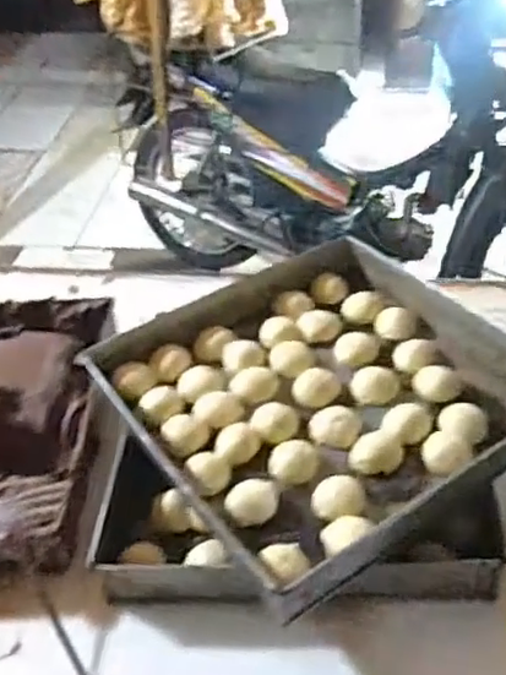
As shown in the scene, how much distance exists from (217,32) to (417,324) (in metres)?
1.58

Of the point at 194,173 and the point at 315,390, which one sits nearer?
the point at 315,390

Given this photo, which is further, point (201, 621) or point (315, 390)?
point (315, 390)

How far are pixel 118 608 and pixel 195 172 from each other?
2.02 metres

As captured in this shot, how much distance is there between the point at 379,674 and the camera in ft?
2.42

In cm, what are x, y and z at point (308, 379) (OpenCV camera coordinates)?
(6.5, 4.9, 88.4)

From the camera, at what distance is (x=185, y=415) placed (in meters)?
0.88

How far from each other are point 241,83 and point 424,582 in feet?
6.42

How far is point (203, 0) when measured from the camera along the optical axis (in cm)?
217.0

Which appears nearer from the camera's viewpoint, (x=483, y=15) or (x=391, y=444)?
(x=391, y=444)

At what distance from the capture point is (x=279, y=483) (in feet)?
2.63

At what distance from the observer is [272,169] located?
248.3 centimetres

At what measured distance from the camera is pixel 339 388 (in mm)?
898

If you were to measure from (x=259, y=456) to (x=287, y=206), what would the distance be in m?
1.76

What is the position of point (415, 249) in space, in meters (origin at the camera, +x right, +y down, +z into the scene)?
(0.512, -0.277, 2.356)

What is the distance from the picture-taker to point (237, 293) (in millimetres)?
987

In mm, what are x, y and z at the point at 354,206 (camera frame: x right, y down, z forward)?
(326, -419, 2412)

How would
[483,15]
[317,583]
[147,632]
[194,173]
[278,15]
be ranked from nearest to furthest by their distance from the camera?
[317,583] < [147,632] < [483,15] < [278,15] < [194,173]

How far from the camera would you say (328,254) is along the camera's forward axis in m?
1.02

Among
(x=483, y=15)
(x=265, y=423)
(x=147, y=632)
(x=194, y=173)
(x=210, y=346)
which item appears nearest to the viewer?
(x=147, y=632)

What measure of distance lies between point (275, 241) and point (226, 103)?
1.537 ft

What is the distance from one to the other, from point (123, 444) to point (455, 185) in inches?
66.44

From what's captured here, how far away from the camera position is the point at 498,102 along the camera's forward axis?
2099 millimetres
